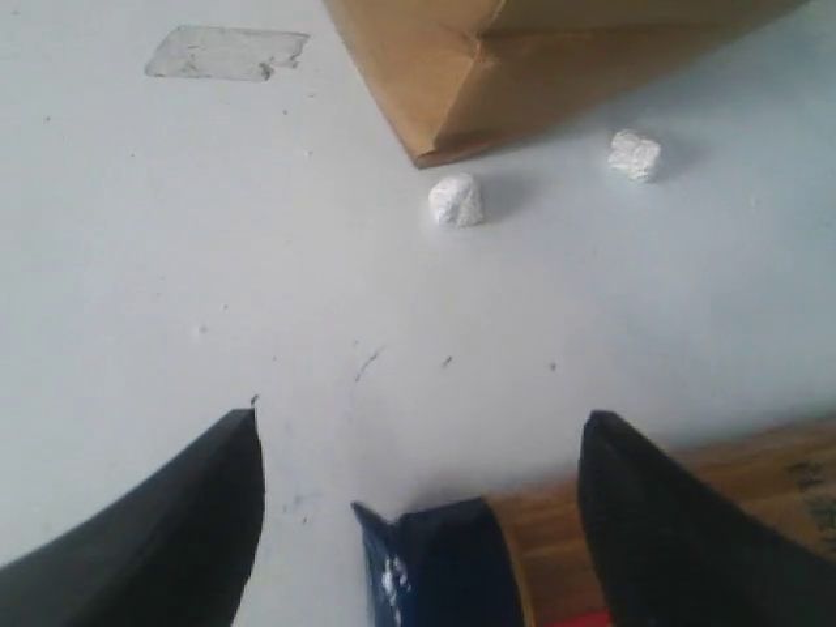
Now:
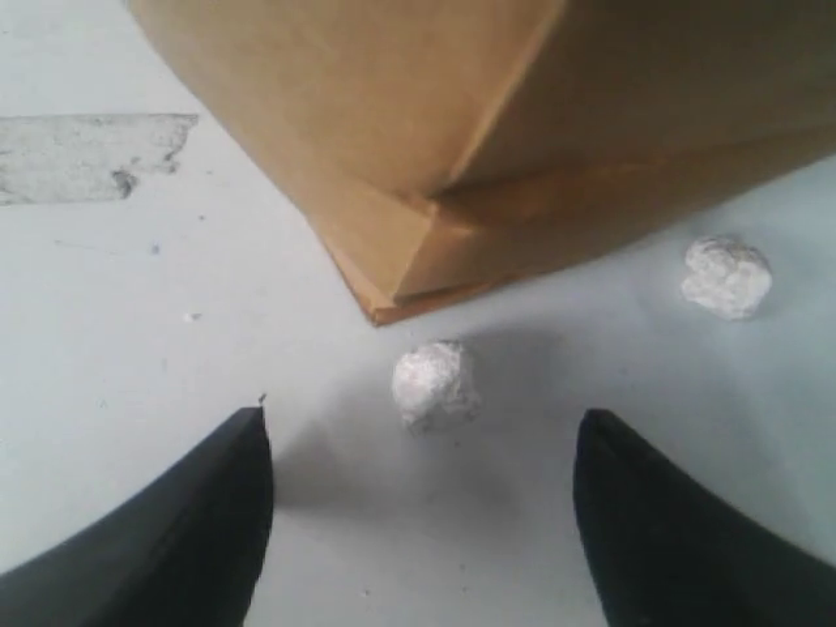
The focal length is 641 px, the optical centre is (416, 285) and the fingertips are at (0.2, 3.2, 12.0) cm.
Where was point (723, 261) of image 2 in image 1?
[632, 140]
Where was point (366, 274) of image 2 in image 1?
[417, 126]
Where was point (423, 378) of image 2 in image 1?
[450, 188]
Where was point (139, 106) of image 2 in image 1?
[275, 26]
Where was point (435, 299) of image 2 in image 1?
[455, 153]
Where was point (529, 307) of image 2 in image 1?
[513, 165]
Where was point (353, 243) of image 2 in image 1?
[415, 94]
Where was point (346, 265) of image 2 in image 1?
[402, 125]
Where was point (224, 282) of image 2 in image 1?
[324, 135]
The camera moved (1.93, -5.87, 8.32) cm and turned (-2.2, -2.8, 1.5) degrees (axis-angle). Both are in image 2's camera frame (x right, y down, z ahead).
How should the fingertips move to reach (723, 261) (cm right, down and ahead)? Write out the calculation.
In image 1: (632, 140)
Lens distortion: small
Without the rotation = (632, 140) rotated by (2.2, 2.8, -1.5) degrees = (665, 105)
Shift in y = 105 - 261 = -156 px
Pixels from centre = 105 - 285 = -180 px
Depth = (focal length * move down - pixels from centre * move ahead) / shift = (641 * (-5.87) - (-180) * 8.32) / (-156) = (-3762.67 - (-1497.6)) / (-156) = -2265.07 / (-156) = 14.5 cm
Right of the camera = (x - centre x) * depth / focal length = (723 - 416) * 14.5 / 641 = 6.9 cm
Down from the camera = (y - centre y) * depth / focal length = (261 - 285) * 14.5 / 641 = -0.5 cm
Offset = (right, down, depth) - fingertips = (6.9, -0.5, 14.5) - (0.2, 3.2, 12.0) = (6.7, -3.7, 2.5) cm
Is that point where the fingertips would close? no
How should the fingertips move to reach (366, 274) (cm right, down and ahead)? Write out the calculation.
In image 1: (417, 126)
Lens distortion: small
Without the rotation = (417, 126) rotated by (2.2, 2.8, -1.5) degrees = (444, 99)
Shift in y = 99 - 274 = -175 px
Pixels from centre = 99 - 285 = -186 px
Depth = (focal length * move down - pixels from centre * move ahead) / shift = (641 * (-5.87) - (-186) * 8.32) / (-175) = (-3762.67 - (-1547.52)) / (-175) = -2215.15 / (-175) = 12.7 cm
Right of the camera = (x - centre x) * depth / focal length = (366 - 416) * 12.7 / 641 = -1.0 cm
Down from the camera = (y - centre y) * depth / focal length = (274 - 285) * 12.7 / 641 = -0.2 cm
Offset = (right, down, depth) - fingertips = (-1.0, -0.2, 12.7) - (0.2, 3.2, 12.0) = (-1.2, -3.4, 0.7) cm
Is that point where the fingertips would close? no
